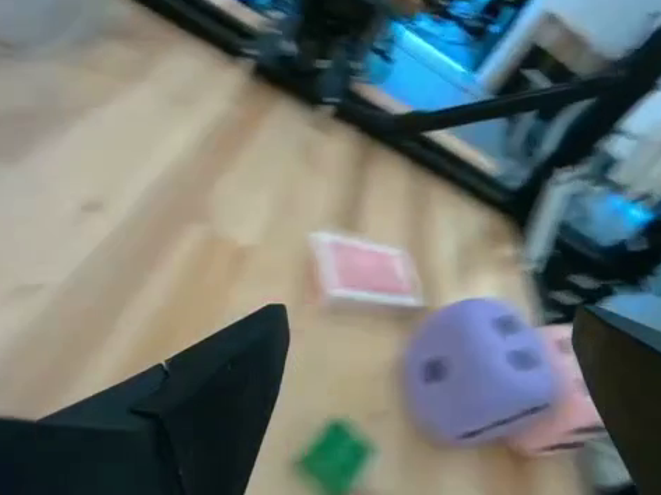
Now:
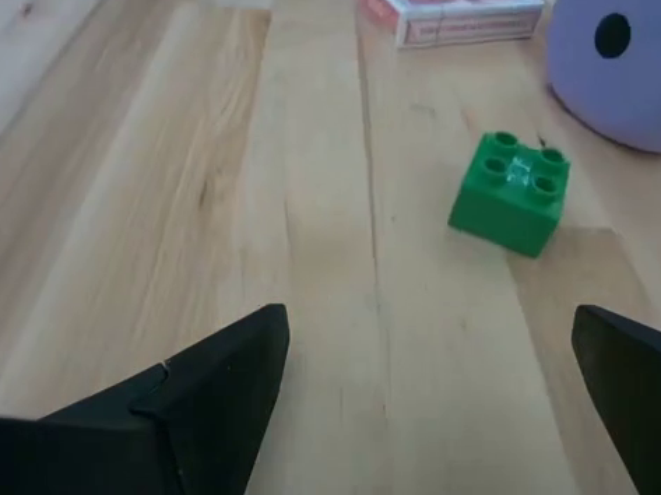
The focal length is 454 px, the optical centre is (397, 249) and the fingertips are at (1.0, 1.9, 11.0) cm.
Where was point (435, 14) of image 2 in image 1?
[348, 297]
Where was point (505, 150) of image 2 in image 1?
[338, 436]
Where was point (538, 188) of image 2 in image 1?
[347, 465]
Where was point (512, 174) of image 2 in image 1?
[336, 453]
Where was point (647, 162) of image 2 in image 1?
[435, 450]
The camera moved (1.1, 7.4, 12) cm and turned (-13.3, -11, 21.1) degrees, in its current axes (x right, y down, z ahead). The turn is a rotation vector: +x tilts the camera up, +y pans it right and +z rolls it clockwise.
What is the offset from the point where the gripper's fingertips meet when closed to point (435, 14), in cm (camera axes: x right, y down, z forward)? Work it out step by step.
Match in image 1: (348, 297)
Lens distortion: small
Corrected for the turn = (348, 297) rotated by (13.3, 11, -21.1) degrees = (435, 192)
Shift in y = 192 - 14 = 178 px
Pixels from centre = 192 - 249 = -57 px
Depth = (focal length * move down - pixels from centre * move ahead) / shift = (454 * 7.4 - (-57) * 12) / 178 = (3359.6 - (-684)) / 178 = 4043.6 / 178 = 22.7 cm
Right of the camera = (x - centre x) * depth / focal length = (435 - 397) * 22.7 / 454 = 1.9 cm
Down from the camera = (y - centre y) * depth / focal length = (14 - 249) * 22.7 / 454 = -11.8 cm
From the fingertips = (right, down, depth) - fingertips = (1.9, -11.8, 22.7) - (1.0, 1.9, 11.0) = (0.9, -13.7, 11.7) cm
Between the fingers? no
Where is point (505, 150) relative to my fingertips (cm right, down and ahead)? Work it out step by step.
Match in image 1: (338, 436)
Lens distortion: small
Corrected for the turn = (338, 436) rotated by (13.3, 11, -21.1) degrees = (473, 317)
Shift in y = 317 - 150 = 167 px
Pixels from centre = 317 - 249 = 68 px
Depth = (focal length * move down - pixels from centre * move ahead) / shift = (454 * 7.4 - 68 * 12) / 167 = (3359.6 - 816) / 167 = 2543.6 / 167 = 15.2 cm
Right of the camera = (x - centre x) * depth / focal length = (505 - 397) * 15.2 / 454 = 3.6 cm
Down from the camera = (y - centre y) * depth / focal length = (150 - 249) * 15.2 / 454 = -3.3 cm
From the fingertips = (right, down, depth) - fingertips = (3.6, -3.3, 15.2) - (1.0, 1.9, 11.0) = (2.6, -5.2, 4.2) cm
Between the fingers? no
